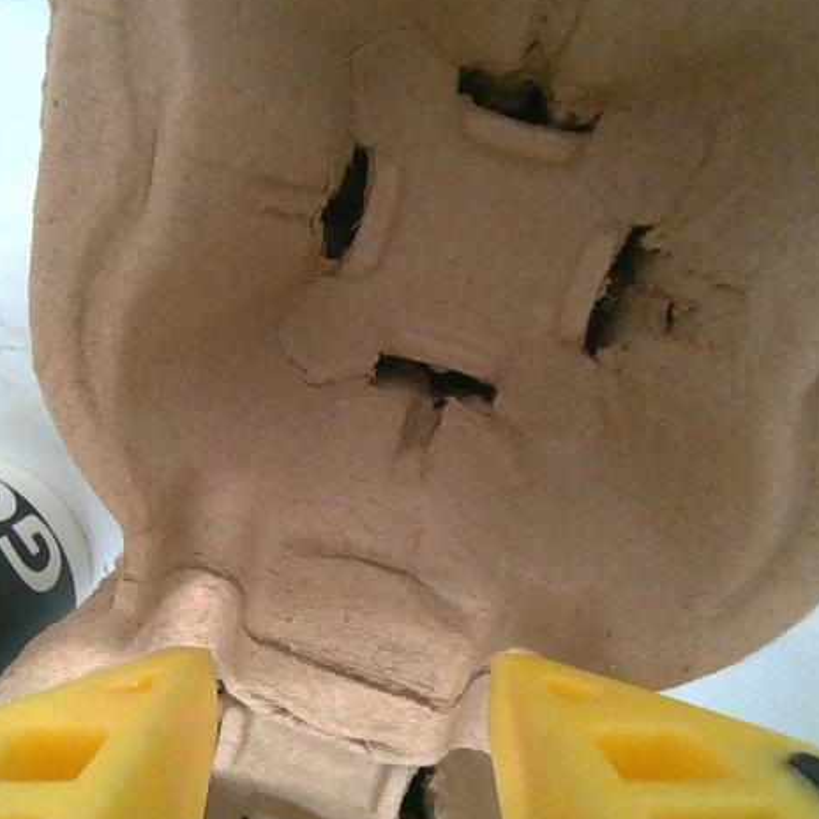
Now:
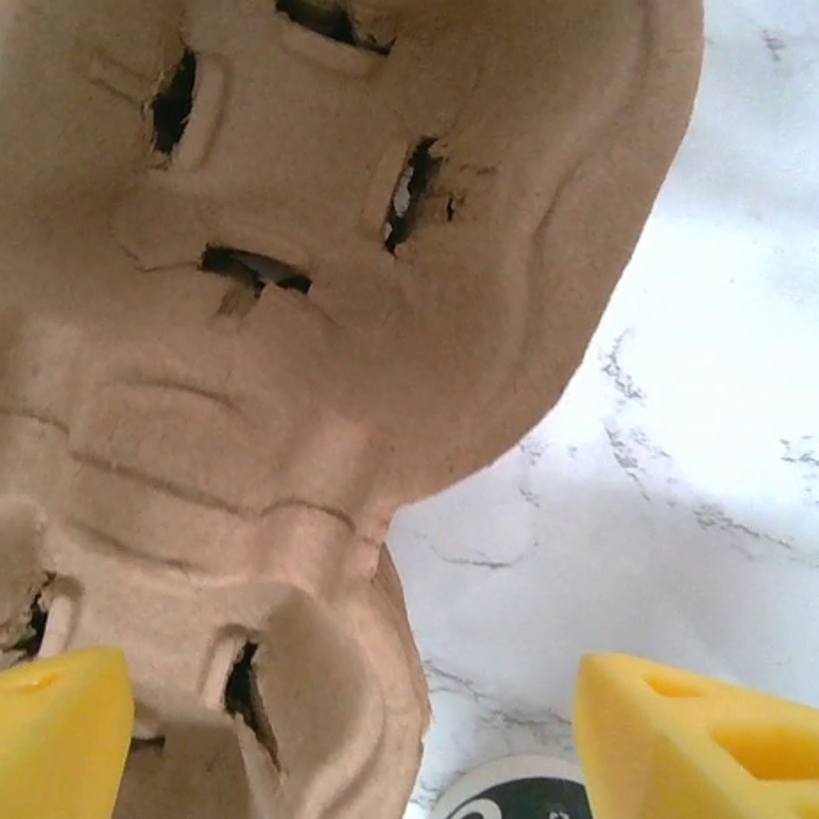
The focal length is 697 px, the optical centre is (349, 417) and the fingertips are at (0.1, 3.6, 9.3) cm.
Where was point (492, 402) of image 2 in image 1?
[741, 591]
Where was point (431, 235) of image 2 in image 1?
[648, 351]
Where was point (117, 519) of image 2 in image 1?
[296, 698]
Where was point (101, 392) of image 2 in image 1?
[278, 565]
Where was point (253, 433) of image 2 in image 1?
[446, 615]
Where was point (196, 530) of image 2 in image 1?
[382, 716]
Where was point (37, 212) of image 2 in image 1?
[205, 351]
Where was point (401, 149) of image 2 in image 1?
[608, 243]
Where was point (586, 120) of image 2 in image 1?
out of view
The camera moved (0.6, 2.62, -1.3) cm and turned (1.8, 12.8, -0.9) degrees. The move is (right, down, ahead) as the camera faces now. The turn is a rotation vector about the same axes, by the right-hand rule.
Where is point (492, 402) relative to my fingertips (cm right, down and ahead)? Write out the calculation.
Match in image 1: (741, 591)
Lens distortion: small
With the camera's turn undone = (741, 591) rotated by (-1.8, -12.8, 0.9) degrees = (556, 602)
Disparity in y = 602 − 402 = 200 px
Pixels from centre = 602 − 417 = 185 px
Depth = (focal length × move down − pixels from centre × move ahead) / disparity = (697 × 2.62 − 185 × (-1.3)) / 200 = (1826.14 − (-240.5)) / 200 = 2066.64 / 200 = 10.3 cm
Right of the camera = (x − centre x) × depth / focal length = (492 − 349) × 10.3 / 697 = 2.1 cm
Down from the camera = (y − centre y) × depth / focal length = (402 − 417) × 10.3 / 697 = -0.2 cm
Offset = (right, down, depth) − fingertips = (2.1, -0.2, 10.3) − (0.1, 3.6, 9.3) = (2.0, -3.8, 1.0) cm
Would closing now pinch that exact spot? no
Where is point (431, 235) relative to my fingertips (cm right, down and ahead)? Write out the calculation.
Match in image 1: (648, 351)
Lens distortion: small
With the camera's turn undone = (648, 351) rotated by (-1.8, -12.8, 0.9) degrees = (477, 380)
Disparity in y = 380 − 235 = 145 px
Pixels from centre = 380 − 417 = -37 px
Depth = (focal length × move down − pixels from centre × move ahead) / disparity = (697 × 2.62 − (-37) × (-1.3)) / 145 = (1826.14 − 48.1) / 145 = 1778.04 / 145 = 12.3 cm
Right of the camera = (x − centre x) × depth / focal length = (431 − 349) × 12.3 / 697 = 1.4 cm
Down from the camera = (y − centre y) × depth / focal length = (235 − 417) × 12.3 / 697 = -3.2 cm
Offset = (right, down, depth) − fingertips = (1.4, -3.2, 12.3) − (0.1, 3.6, 9.3) = (1.3, -6.8, 3.0) cm
Would closing now pinch that exact spot? no
